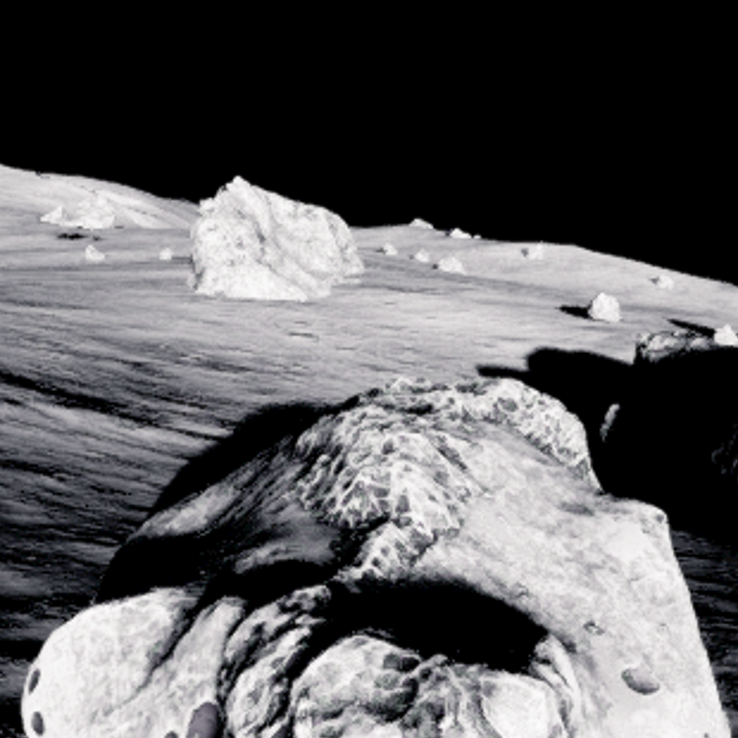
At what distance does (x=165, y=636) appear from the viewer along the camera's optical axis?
400 cm

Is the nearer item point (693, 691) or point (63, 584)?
point (693, 691)

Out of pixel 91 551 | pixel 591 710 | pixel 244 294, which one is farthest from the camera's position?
pixel 244 294

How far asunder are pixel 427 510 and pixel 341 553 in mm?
665

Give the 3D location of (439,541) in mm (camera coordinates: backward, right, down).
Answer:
(-4708, 458, 1102)

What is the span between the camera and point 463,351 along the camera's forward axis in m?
39.9

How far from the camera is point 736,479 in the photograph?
1448 centimetres

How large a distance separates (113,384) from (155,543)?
61.6ft

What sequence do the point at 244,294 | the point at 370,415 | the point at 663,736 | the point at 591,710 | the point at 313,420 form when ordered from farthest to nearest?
1. the point at 244,294
2. the point at 313,420
3. the point at 370,415
4. the point at 663,736
5. the point at 591,710

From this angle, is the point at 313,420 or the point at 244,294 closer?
the point at 313,420

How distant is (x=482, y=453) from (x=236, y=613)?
2.74m

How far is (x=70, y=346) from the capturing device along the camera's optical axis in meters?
29.0

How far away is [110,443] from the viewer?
56.1 feet

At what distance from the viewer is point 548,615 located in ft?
14.7

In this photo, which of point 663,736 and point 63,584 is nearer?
point 663,736

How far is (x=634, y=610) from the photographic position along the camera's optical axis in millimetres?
4785

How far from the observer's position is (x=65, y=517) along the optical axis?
1090cm

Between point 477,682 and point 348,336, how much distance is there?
37.7m

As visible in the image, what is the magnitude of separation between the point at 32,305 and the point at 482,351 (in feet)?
70.4

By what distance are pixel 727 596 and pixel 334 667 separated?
35.1ft

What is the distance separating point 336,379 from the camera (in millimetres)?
31843

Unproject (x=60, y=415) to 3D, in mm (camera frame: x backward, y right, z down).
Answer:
(-18842, -7122, 1194)

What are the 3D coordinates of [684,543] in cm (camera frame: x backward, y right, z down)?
(-1546, 680, 379)
